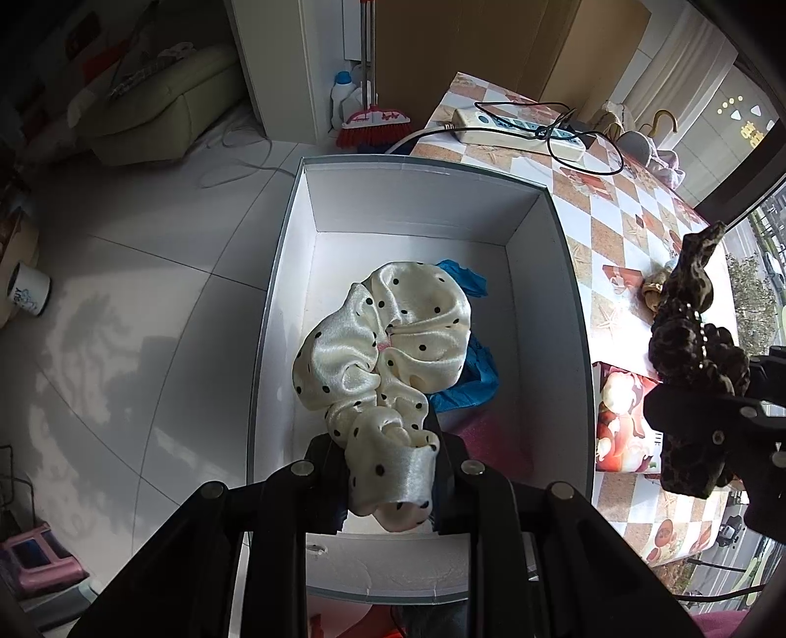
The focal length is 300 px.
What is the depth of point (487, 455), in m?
0.217
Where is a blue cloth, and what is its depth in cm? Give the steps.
Position in the image: (473, 284)
Opposite edges: (436, 264), (487, 292)
Span in pixels = sqrt((487 - 436)^2 + (292 - 264)^2) = 58 px
Real span ≈ 5.0 cm
Depth = focal length * real span / span in pixels = 300 * 5.0 / 58 = 25.9 cm
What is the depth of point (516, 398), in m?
0.254
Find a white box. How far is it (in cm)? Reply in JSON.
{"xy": [358, 213], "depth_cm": 26.5}
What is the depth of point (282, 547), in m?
0.050
